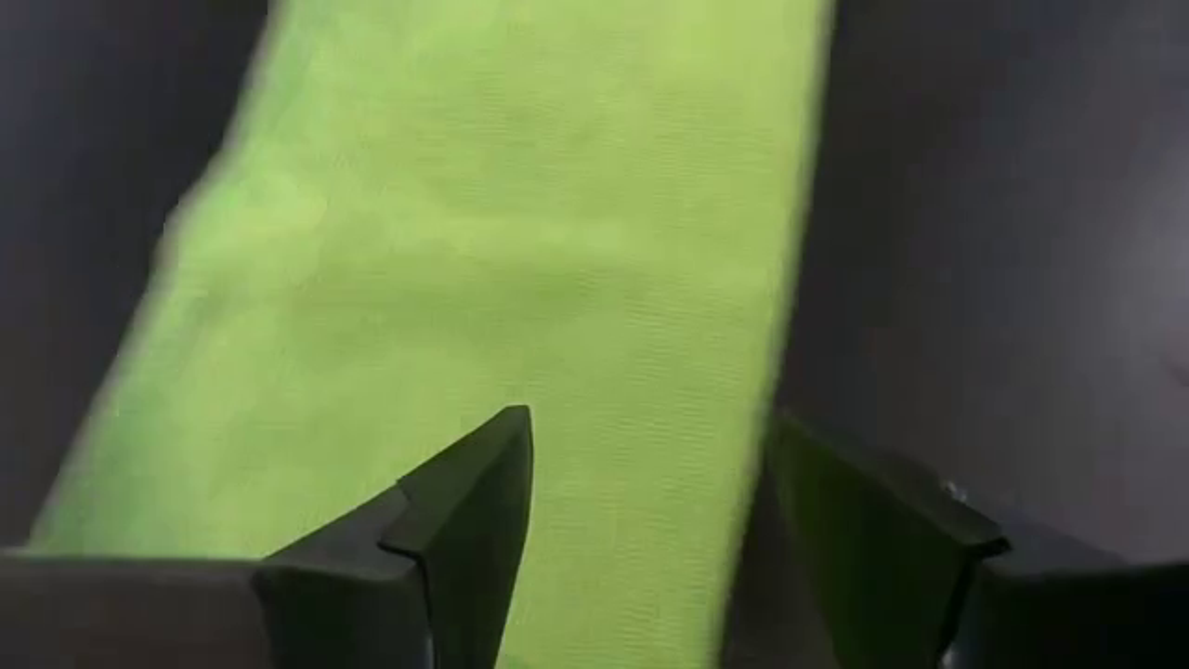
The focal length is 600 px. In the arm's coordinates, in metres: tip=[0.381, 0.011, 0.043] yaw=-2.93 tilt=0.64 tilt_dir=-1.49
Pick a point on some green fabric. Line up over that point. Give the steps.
Green fabric: pixel (485, 233)
Going straight down, the gripper lands at: (620, 466)
Offset right in the picture: about -0.038 m
Offset up in the picture: about 0.062 m
Picture right, in the arm's axes = (cos(yaw), sin(yaw)) = (cos(-2.93), sin(-2.93)) = (-0.978, -0.210)
Picture up, in the arm's axes = (-sin(yaw), cos(yaw)) = (0.210, -0.978)
Move = offset right * picture right + offset up * picture up = -0.038 * (-0.978, -0.210) + 0.062 * (0.210, -0.978) = (0.050, -0.053) m
Goal = tip + move = (0.381, 0.011) + (0.050, -0.053) = (0.431, -0.042) m
Length of the move = sqrt(0.050^2 + (-0.053)^2) = 0.073 m
Lined up before moving (within 0.02 m)? 0.073 >= 0.02, so no
